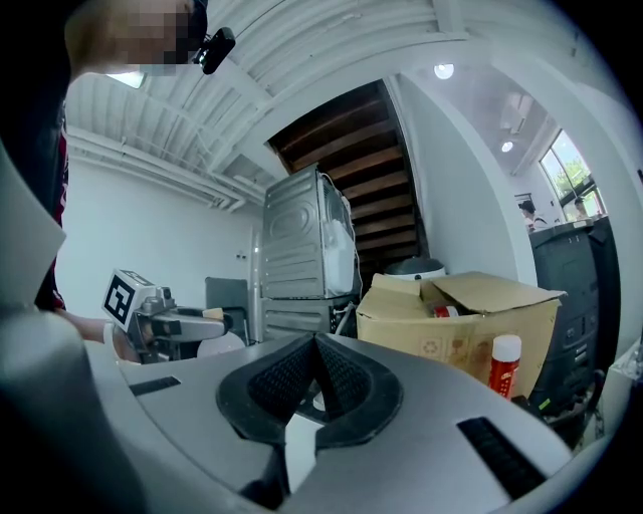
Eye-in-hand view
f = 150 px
Do you think the surface at x=338, y=312 or the surface at x=394, y=203 is closer to the camera? Answer in JSON. -> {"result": "surface at x=338, y=312"}
How far is the surface at x=418, y=249 to the surface at x=303, y=158, in feet? Roughly is fine. Answer in JSON. -> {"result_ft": 6}
I'd like the distance from the camera to the surface at x=392, y=272. In feet, please. Roughly is fine. Answer in JSON. -> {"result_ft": 4}
I want to know how far the surface at x=382, y=197 is from the camera. In feet, please. Roughly is fine. Answer in JSON. -> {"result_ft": 6}
how far away is the surface at x=303, y=158 from the camera in this shot
In feet, please. Roughly is fine. Answer in JSON. -> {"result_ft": 5}
Depth estimate for the surface at x=243, y=229, please. In feet, please. Roughly is fine. Answer in JSON. -> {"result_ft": 8}
